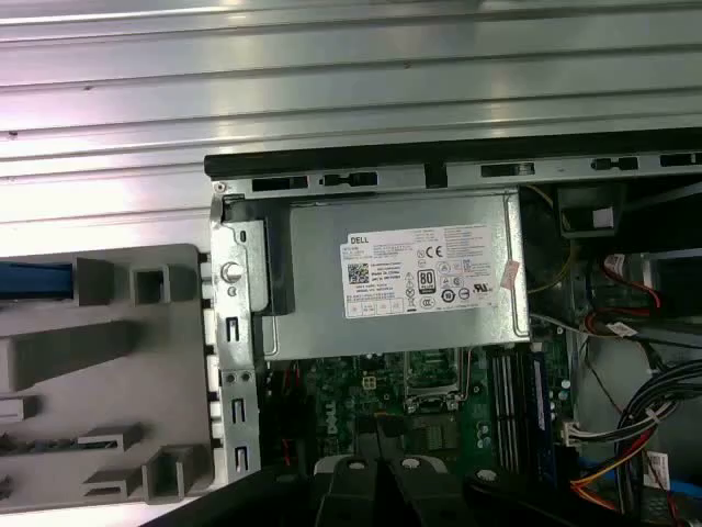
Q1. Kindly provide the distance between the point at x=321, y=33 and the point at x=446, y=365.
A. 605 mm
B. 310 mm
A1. B. 310 mm

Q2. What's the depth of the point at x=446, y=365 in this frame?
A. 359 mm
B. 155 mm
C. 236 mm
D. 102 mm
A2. A. 359 mm

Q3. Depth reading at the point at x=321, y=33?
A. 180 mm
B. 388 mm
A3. B. 388 mm

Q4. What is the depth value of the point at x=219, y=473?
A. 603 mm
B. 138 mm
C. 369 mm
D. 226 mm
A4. C. 369 mm

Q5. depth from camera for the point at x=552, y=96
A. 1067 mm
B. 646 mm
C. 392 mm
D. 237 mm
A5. C. 392 mm

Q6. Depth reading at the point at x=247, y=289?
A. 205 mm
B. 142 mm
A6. A. 205 mm

